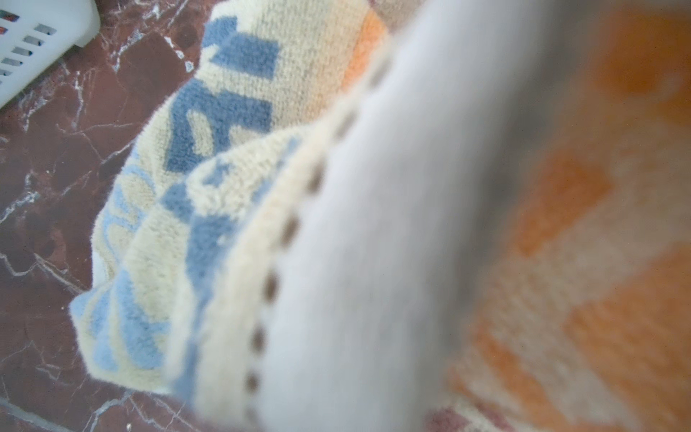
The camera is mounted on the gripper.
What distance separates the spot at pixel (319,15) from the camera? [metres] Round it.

Around 0.08 m.

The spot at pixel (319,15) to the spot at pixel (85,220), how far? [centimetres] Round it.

Around 18 cm.

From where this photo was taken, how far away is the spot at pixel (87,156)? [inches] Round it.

Around 6 in.

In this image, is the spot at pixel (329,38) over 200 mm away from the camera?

No.

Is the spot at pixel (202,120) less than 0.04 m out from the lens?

No.

